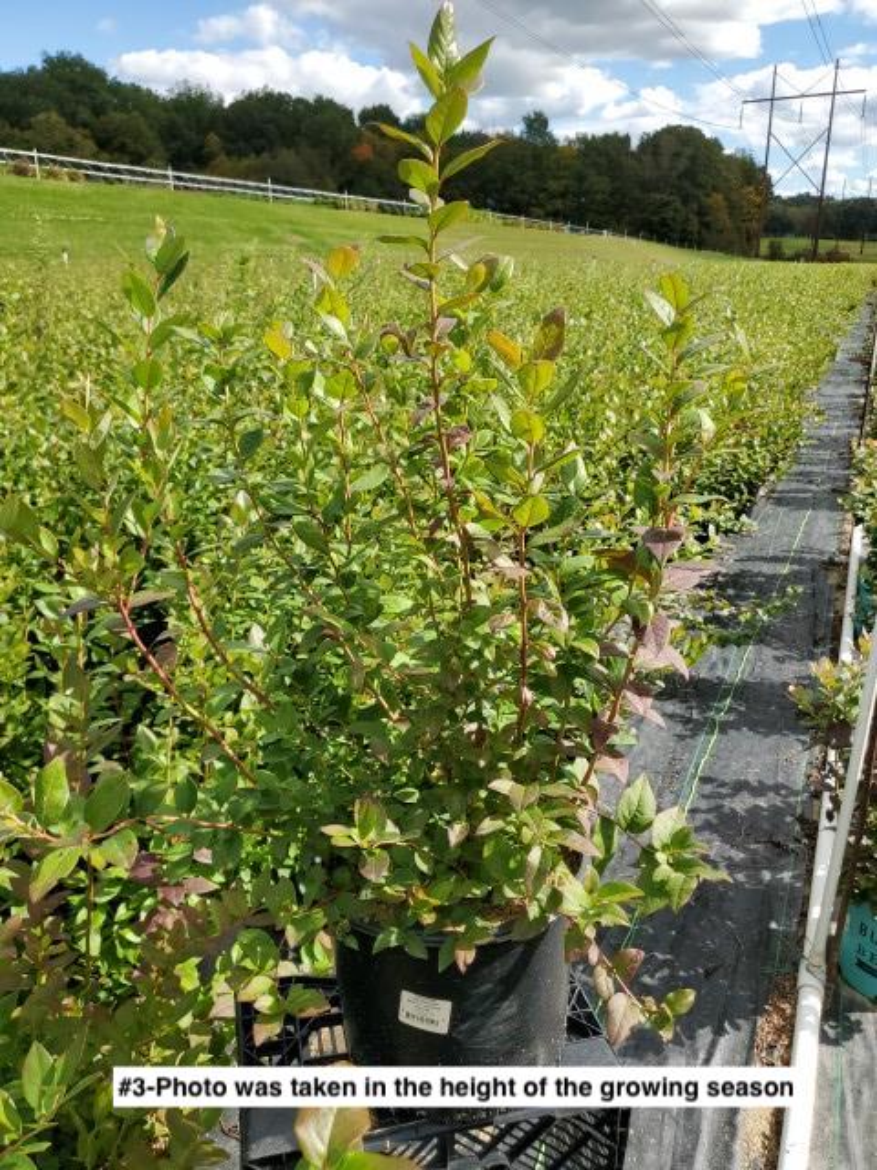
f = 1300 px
Input: I need the length of the black plastic crate.
(A) 0.9 m
(B) 0.5 m
Output: B
Input: the green leaf at x=35, y=1075 vs the plant pot rim at x=444, y=935, which is bigger irl
(A) the green leaf
(B) the plant pot rim
Output: B
Input: What distance separates the black plastic crate from the camera?
(A) 8.7 m
(B) 2.6 m
(C) 1.4 m
(D) 4.7 m
Output: C
Input: please estimate depth for the black nursery pot at x=455, y=1002
(A) 1.5 m
(B) 2.1 m
(C) 1.0 m
Output: A
